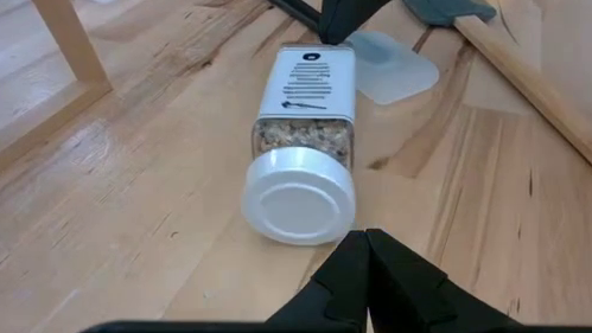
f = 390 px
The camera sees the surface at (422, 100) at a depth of 23.3 centimeters.
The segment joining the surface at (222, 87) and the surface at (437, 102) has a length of 14.0 centimeters.
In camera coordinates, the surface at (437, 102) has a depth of 23.0 centimeters.
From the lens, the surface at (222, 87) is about 26.4 centimeters away.
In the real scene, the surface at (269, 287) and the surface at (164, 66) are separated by 20.4 centimeters, point to point.
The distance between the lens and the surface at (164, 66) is 29.1 centimeters.
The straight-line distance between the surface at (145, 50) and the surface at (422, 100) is 21.8 centimeters.
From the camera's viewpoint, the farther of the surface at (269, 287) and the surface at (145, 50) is the surface at (145, 50).
